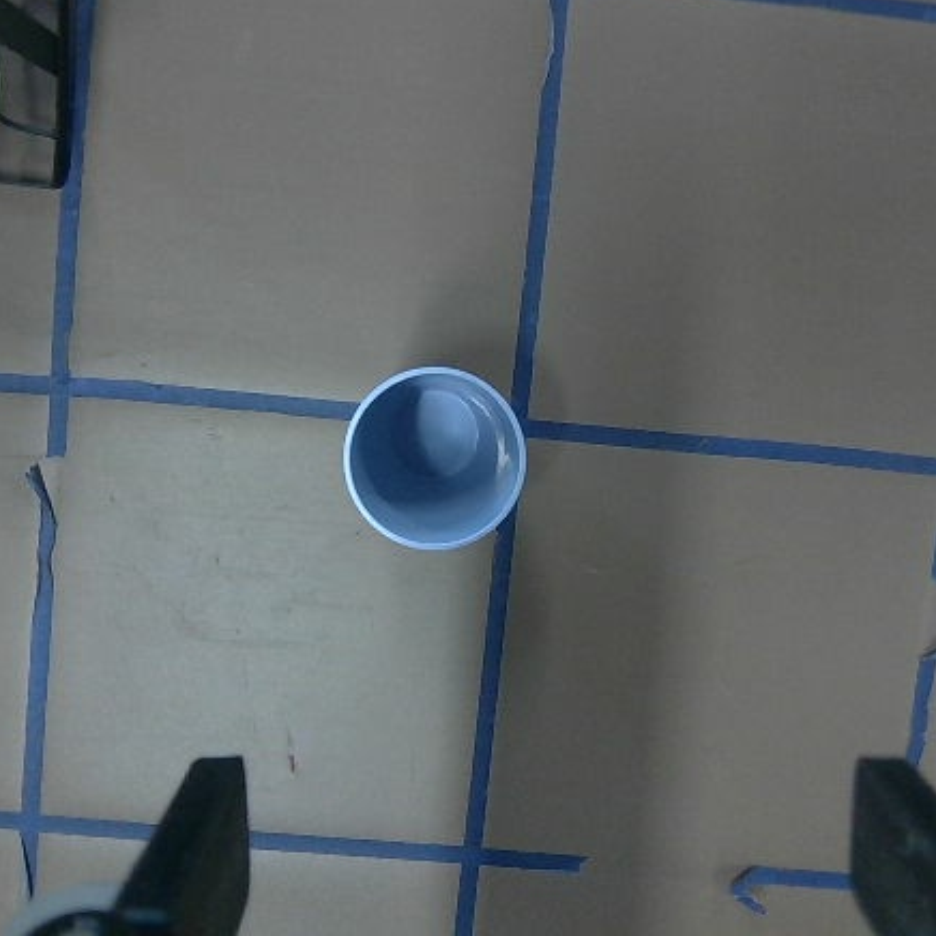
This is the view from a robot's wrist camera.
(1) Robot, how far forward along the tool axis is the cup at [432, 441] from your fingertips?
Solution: About 37.5 cm
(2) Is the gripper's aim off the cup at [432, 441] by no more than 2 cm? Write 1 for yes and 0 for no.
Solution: 0
